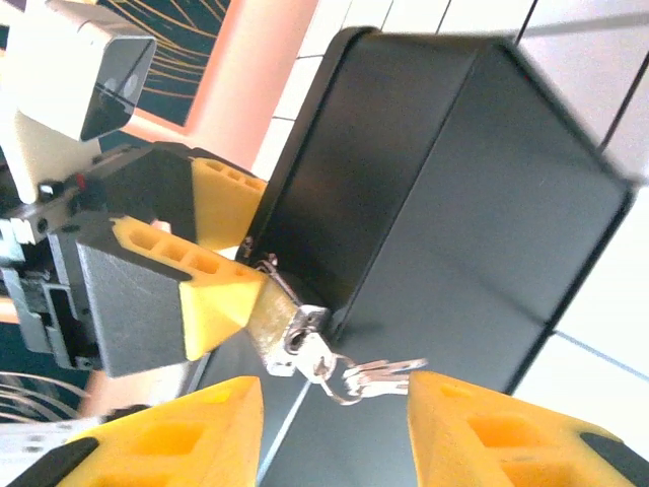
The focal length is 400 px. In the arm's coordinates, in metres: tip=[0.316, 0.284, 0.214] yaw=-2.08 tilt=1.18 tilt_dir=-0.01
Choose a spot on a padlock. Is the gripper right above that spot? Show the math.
Padlock: pixel (282, 327)
Where the gripper would land: (629, 425)
Error right in the picture: about -0.041 m
Error up in the picture: about 0.029 m
Picture right, in the arm's axes = (cos(yaw), sin(yaw)) = (cos(-2.08), sin(-2.08)) = (-0.487, -0.873)
Picture up, in the arm's axes = (-sin(yaw), cos(yaw)) = (0.873, -0.487)
Move = error right * picture right + error up * picture up = -0.041 * (-0.487, -0.873) + 0.029 * (0.873, -0.487) = (0.045, 0.022) m
New position = tip + move = (0.316, 0.284) + (0.045, 0.022) = (0.361, 0.306) m
Length of the move = sqrt(0.045^2 + 0.022^2) = 0.050 m
Lined up (within 0.02 m)? 0.050 >= 0.02, so no
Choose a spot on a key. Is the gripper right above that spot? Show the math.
Key: pixel (382, 374)
Where the gripper would land: (629, 425)
Error right in the picture: about -0.030 m
Error up in the picture: about 0.014 m
Picture right, in the arm's axes = (cos(yaw), sin(yaw)) = (cos(-2.08), sin(-2.08)) = (-0.487, -0.873)
Picture up, in the arm's axes = (-sin(yaw), cos(yaw)) = (0.873, -0.487)
Move = error right * picture right + error up * picture up = -0.030 * (-0.487, -0.873) + 0.014 * (0.873, -0.487) = (0.027, 0.019) m
New position = tip + move = (0.316, 0.284) + (0.027, 0.019) = (0.343, 0.303) m
Length of the move = sqrt(0.027^2 + 0.019^2) = 0.033 m
Lined up (within 0.02 m)? 0.033 >= 0.02, so no
